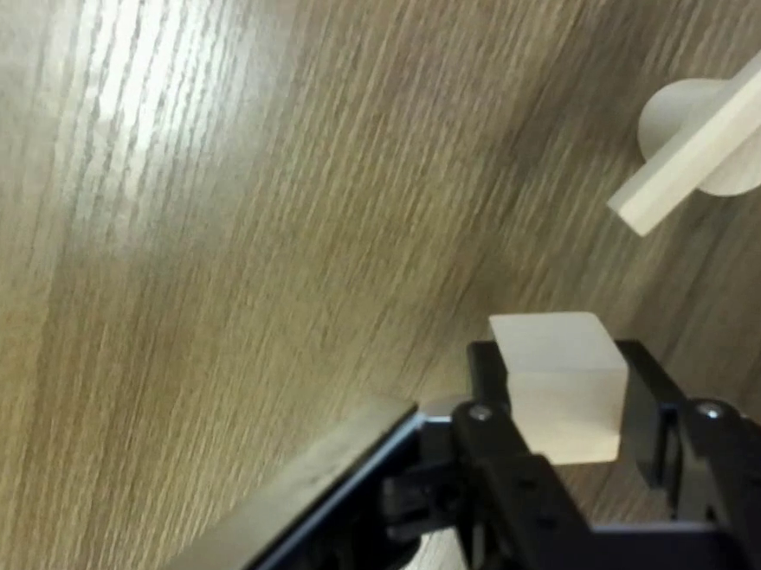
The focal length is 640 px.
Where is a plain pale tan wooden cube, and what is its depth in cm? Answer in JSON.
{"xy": [563, 388], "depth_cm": 15.3}
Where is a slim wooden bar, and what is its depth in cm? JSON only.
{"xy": [739, 109], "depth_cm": 14.4}
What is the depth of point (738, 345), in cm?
21.7
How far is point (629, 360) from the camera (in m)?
0.155
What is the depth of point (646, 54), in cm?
18.3
